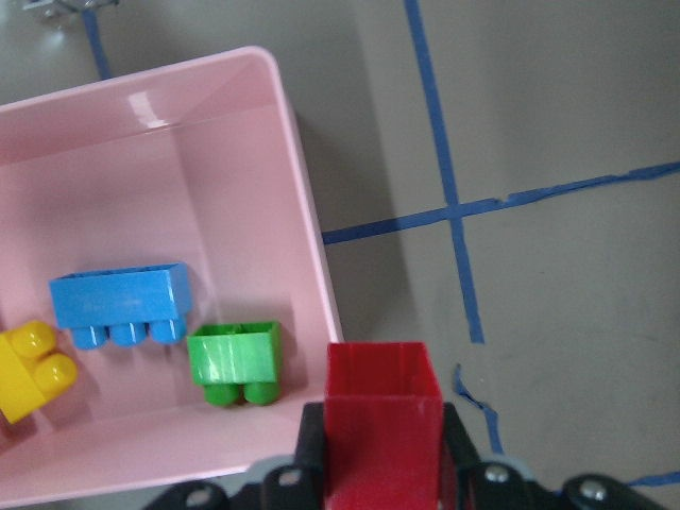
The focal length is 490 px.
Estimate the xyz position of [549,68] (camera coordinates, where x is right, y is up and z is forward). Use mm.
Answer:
(151, 136, 359)

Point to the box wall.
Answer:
(307,233)

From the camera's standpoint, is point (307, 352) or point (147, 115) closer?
point (147, 115)

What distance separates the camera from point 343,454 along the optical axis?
131 mm

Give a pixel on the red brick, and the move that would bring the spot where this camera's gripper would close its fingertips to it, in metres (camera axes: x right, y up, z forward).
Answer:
(383, 419), offset (-0.001, 0.014, -0.030)

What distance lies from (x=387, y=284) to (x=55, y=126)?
25.7cm

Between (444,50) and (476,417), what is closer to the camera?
(444,50)

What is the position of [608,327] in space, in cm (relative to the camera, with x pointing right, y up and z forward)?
(20.4, -5.6, 37.8)

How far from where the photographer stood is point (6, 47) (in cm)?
38.1

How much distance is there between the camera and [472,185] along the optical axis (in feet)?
1.22

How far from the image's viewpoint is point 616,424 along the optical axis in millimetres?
385

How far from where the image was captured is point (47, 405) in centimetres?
41.3

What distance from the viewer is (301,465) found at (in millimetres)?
118

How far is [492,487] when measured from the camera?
10.8 centimetres

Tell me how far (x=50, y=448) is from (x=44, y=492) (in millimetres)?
73

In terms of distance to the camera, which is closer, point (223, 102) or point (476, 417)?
point (223, 102)

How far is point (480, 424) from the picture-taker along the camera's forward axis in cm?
39.3

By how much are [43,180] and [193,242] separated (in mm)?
130

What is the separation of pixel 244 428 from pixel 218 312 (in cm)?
9.4
